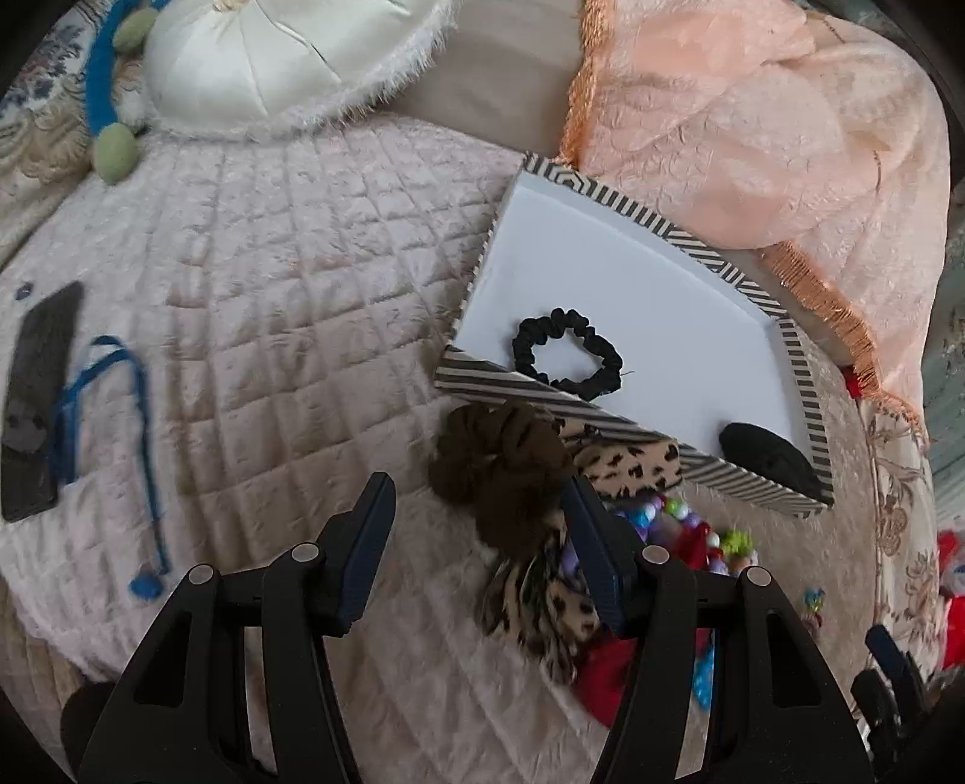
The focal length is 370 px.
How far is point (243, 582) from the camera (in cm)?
6.6
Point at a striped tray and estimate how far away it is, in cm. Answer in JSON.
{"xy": [467, 377], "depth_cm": 16.5}
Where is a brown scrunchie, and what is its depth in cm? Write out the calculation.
Pixel: (504, 461)
Edges: (477, 529), (526, 404)
Apparent size = sqrt((526 - 477)^2 + (529 - 404)^2) = 134 px
Real size ≈ 5.0 cm
Distance = focal length * real size / apparent size = 370 * 5.0 / 134 = 13.8 cm
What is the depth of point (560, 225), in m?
0.278
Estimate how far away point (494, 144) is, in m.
0.377
